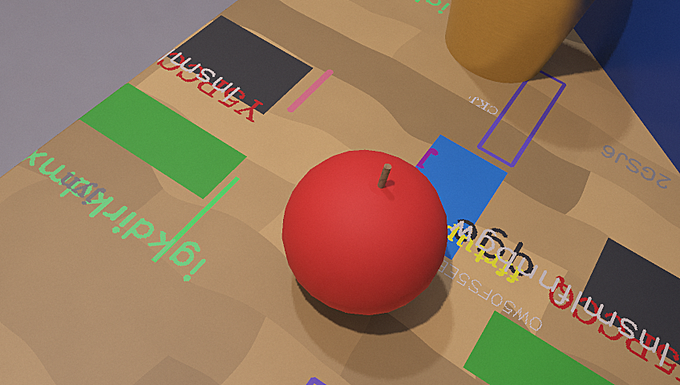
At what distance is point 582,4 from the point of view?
32.3 centimetres

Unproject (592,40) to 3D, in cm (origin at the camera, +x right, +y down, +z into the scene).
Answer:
(13.9, -8.4, 39.2)

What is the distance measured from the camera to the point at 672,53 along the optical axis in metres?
0.340

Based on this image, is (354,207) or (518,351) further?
(518,351)

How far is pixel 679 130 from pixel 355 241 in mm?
201

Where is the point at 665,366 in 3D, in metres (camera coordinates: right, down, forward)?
(0.128, 0.068, 0.279)

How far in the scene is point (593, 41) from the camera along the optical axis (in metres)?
0.391

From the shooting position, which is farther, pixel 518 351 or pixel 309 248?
pixel 518 351

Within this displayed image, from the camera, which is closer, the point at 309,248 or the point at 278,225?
the point at 309,248

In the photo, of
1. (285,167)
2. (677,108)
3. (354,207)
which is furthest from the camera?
(677,108)

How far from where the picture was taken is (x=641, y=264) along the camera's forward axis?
12.14 inches

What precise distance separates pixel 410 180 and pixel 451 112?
11.2 centimetres

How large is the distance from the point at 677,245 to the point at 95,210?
9.86 inches

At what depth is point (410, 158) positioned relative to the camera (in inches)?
12.70

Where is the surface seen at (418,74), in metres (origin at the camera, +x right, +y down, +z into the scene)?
(0.040, -0.059, 0.358)

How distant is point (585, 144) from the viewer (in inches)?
13.71

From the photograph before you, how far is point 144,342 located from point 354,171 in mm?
94

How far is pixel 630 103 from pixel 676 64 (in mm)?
36

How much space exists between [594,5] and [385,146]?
0.155 metres

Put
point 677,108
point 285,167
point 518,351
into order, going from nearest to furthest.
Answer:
point 518,351
point 285,167
point 677,108

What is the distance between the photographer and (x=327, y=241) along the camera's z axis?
0.763 ft

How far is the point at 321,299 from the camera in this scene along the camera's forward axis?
249mm

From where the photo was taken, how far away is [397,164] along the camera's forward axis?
24.8cm
